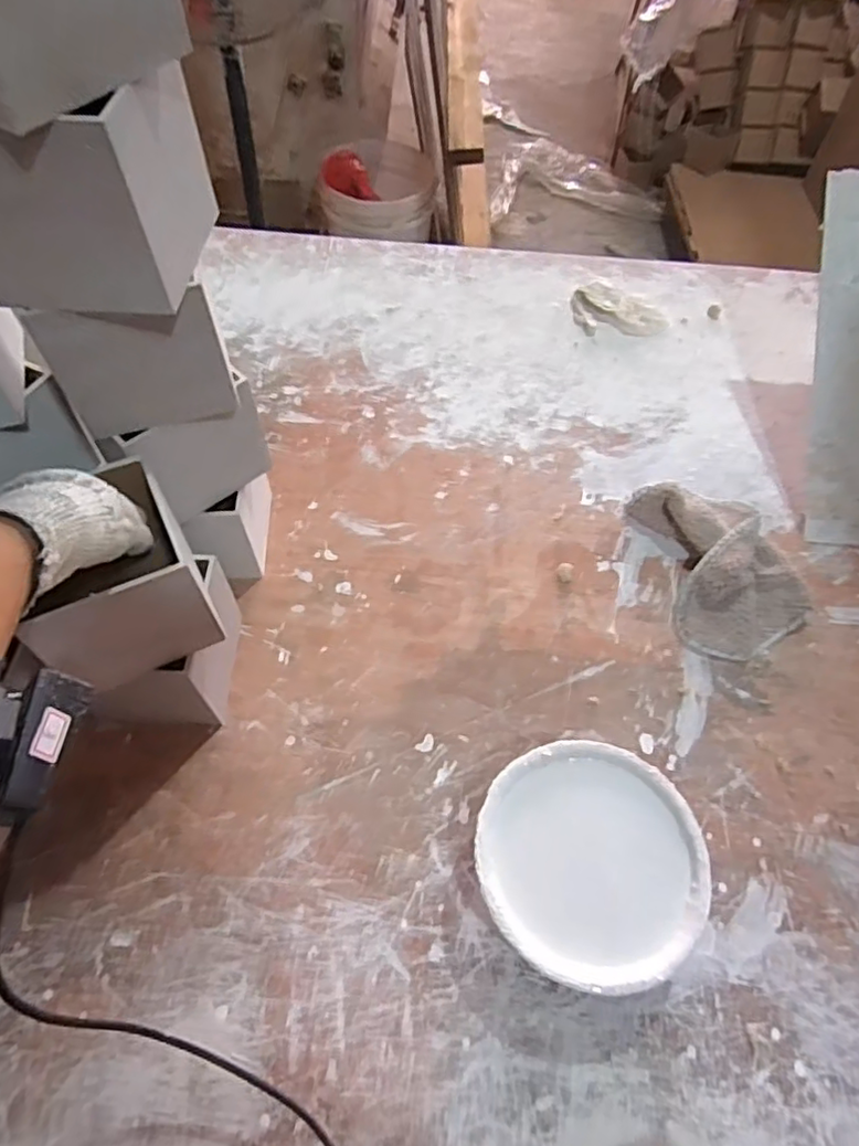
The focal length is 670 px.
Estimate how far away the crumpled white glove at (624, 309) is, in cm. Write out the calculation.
Endpoints: (572, 316), (667, 319)
Physical size ≈ 13.2 cm
Size in pixels = √((667 − 572)² + (319 − 316)²) = 95 px
Depth = focal length × physical size / size in pixels = 670 × 13.2 / 95 = 93.1 cm
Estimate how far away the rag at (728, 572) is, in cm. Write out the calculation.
Endpoints: (668, 482), (748, 662)
Physical size ≈ 20.8 cm
Size in pixels = √((748 − 668)² + (662 − 482)²) = 197 px
Depth = focal length × physical size / size in pixels = 670 × 20.8 / 197 = 70.7 cm
